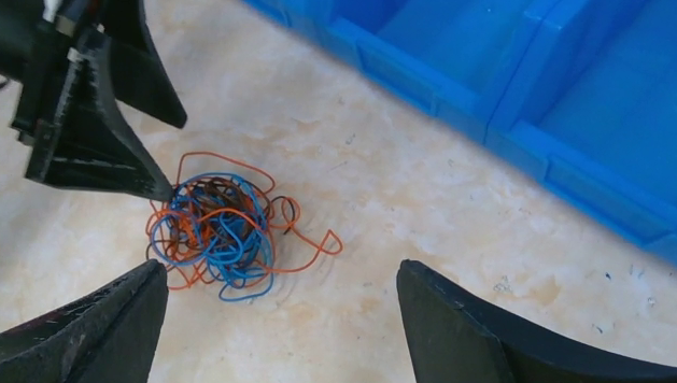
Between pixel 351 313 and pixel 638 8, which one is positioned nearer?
pixel 351 313

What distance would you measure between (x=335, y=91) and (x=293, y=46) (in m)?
0.067

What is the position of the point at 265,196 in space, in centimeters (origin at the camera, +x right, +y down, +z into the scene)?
(-5.8, 0.4, 36.4)

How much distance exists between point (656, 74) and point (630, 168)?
7.5 centimetres

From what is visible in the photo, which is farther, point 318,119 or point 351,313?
point 318,119

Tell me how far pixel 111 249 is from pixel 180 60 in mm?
192

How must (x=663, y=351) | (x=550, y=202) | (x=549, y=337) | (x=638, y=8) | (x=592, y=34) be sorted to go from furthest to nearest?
(x=638, y=8) → (x=550, y=202) → (x=592, y=34) → (x=663, y=351) → (x=549, y=337)

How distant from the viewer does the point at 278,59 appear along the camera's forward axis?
1.381 ft

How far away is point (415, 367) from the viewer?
0.431 ft

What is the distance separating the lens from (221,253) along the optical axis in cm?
31.0

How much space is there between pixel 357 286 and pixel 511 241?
0.353 feet

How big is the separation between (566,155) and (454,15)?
176mm

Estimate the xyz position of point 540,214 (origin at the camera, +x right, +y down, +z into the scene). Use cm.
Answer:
(13.5, 1.6, 32.5)

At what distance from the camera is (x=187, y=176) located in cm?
39.0

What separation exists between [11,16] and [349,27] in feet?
0.707

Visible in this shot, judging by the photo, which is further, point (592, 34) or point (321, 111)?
point (321, 111)

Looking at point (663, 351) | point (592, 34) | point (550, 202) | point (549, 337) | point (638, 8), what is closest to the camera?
point (549, 337)

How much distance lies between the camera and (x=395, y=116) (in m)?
0.375

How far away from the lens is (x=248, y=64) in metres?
0.425

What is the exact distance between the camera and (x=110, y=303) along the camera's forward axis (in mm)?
98

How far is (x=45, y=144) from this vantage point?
0.769 feet

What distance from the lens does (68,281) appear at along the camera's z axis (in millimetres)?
373

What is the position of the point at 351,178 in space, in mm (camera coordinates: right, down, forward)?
(9, -10, 361)
